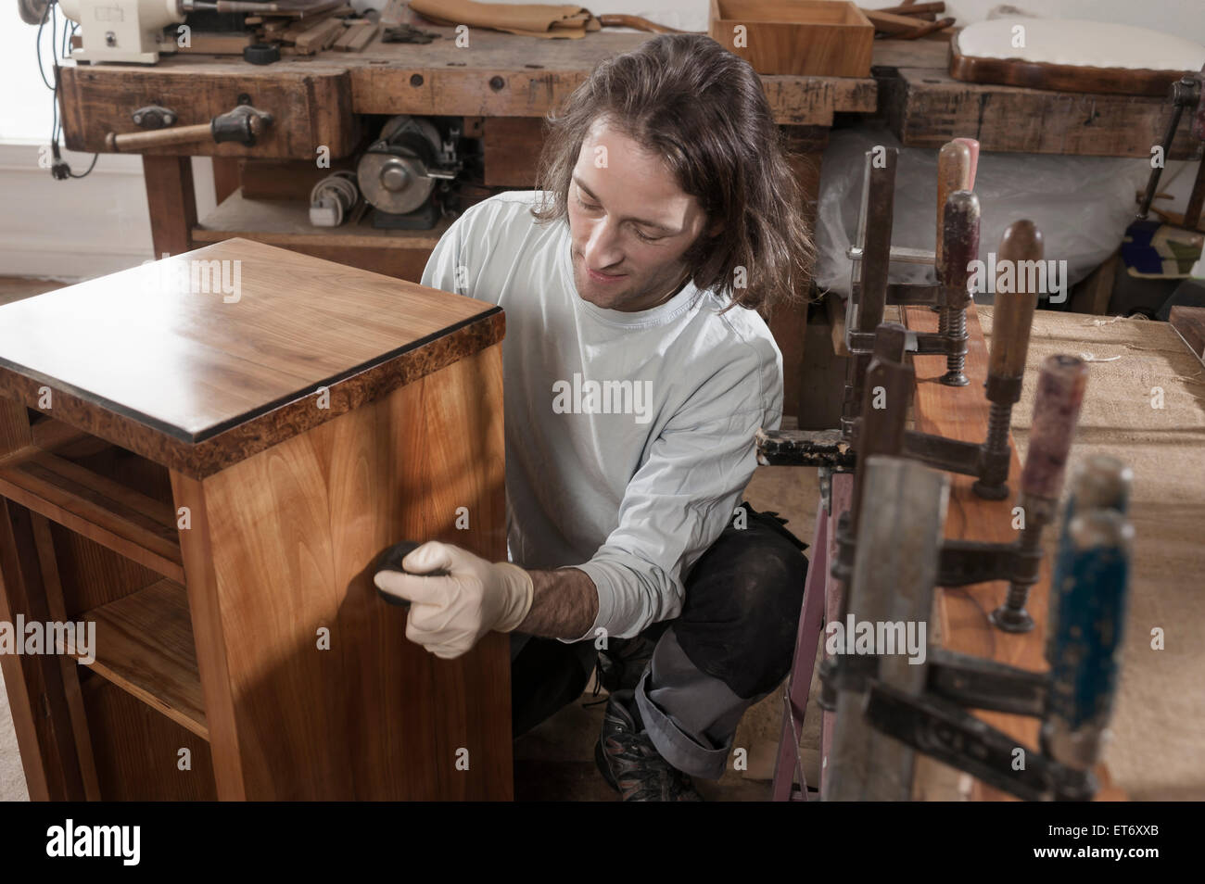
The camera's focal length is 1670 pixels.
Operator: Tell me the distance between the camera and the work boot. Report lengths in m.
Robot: 2.65 m
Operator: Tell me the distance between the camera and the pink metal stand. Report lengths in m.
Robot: 2.25 m
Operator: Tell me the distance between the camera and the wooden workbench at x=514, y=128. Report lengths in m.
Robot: 3.38 m
